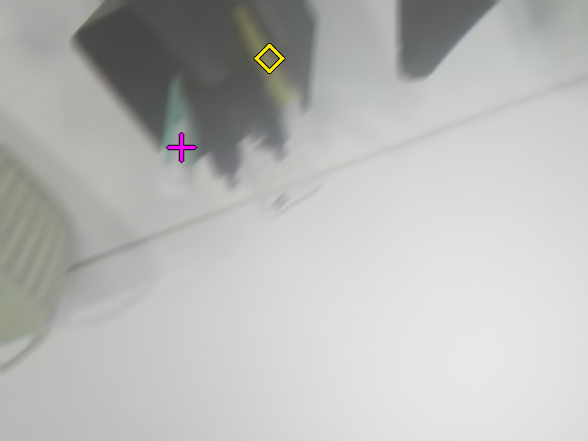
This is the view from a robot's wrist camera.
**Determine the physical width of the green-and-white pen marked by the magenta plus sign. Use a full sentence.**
The real width of the green-and-white pen marked by the magenta plus sign is roughly 1.5 centimetres.

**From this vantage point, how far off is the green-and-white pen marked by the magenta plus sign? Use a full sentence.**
The green-and-white pen marked by the magenta plus sign appears at a camera distance of 26.6 centimetres.

